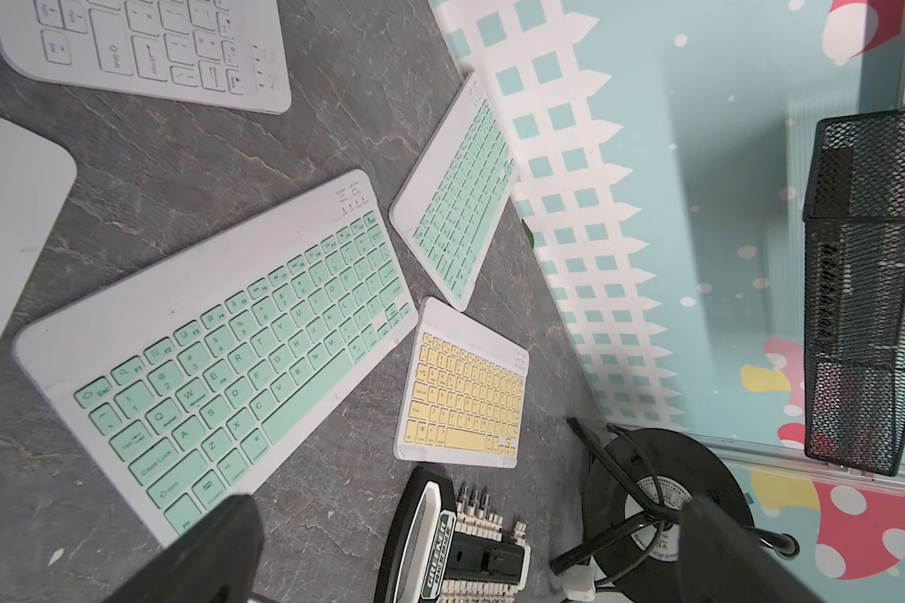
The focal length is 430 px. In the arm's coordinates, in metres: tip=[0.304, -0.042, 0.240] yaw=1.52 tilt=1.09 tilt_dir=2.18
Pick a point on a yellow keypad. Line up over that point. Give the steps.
Yellow keypad: at (465, 411)
Spot straight below the gripper: (94, 413)
Offset right in the image ≈ 0.333 m
Offset up in the image ≈ -0.046 m
Image right, in the arm's axes = (cos(yaw), sin(yaw)) = (cos(1.52), sin(1.52)) = (0.051, 0.999)
Image up, in the arm's axes = (-sin(yaw), cos(yaw)) = (-0.999, 0.051)
Move = offset right × image right + offset up × image up = 0.333 × (0.051, 0.999) + (-0.046) × (-0.999, 0.051) = (0.063, 0.330) m
Target = tip + move = (0.304, -0.042) + (0.063, 0.330) = (0.367, 0.288) m
Length of the move = √(0.063² + 0.330²) = 0.336 m
Already lined up (within 0.02 m)? 0.336 ≥ 0.02, so no
